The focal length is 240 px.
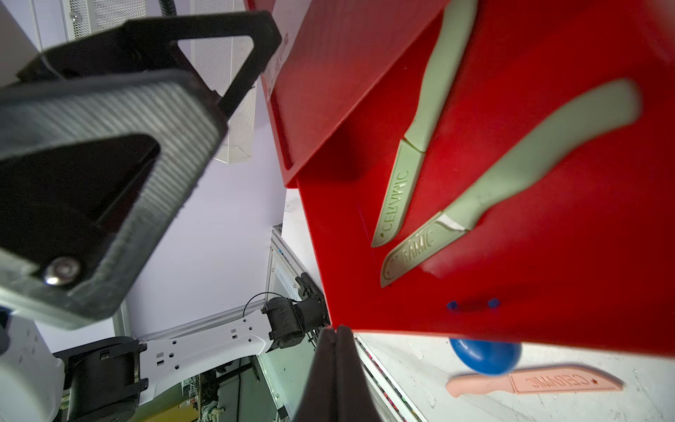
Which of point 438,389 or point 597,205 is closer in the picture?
point 597,205

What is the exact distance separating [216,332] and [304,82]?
431 mm

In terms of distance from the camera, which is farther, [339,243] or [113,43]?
[339,243]

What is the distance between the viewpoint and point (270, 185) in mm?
707

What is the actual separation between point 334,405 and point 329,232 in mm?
136

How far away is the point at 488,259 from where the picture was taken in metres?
0.15

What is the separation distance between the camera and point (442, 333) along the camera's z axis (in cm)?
13.2

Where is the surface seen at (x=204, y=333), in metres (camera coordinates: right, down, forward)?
(-0.223, 0.205, 0.411)

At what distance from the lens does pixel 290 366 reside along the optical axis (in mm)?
738

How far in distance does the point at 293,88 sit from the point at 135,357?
41.9 cm

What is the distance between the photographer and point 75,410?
0.28 m

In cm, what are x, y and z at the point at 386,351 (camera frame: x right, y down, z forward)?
(9.3, 23.5, 41.1)

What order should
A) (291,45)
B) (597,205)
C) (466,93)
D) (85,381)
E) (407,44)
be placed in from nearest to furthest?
(407,44)
(597,205)
(466,93)
(291,45)
(85,381)

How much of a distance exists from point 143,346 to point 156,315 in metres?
0.40

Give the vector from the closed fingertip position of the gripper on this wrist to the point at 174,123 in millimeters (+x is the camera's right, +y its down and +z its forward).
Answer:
(-37, -69, -41)

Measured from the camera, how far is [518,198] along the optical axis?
0.14m

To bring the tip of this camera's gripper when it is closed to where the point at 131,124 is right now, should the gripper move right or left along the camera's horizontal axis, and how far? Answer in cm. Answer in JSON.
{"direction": "left", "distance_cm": 4.5}

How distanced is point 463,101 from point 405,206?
0.08 metres

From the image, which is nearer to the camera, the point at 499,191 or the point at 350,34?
the point at 350,34

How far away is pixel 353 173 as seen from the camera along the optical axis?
22.2cm

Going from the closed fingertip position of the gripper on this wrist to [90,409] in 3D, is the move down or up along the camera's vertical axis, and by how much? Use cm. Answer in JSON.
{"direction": "down", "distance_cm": 18.2}

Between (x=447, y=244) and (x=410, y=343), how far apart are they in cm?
26.5

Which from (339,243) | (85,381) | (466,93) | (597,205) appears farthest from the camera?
(85,381)

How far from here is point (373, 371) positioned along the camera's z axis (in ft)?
1.45

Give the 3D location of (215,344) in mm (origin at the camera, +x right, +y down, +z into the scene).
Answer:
(-202, 220, 406)

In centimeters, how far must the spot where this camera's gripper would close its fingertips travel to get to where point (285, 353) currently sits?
79.1

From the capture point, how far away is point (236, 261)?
0.75m
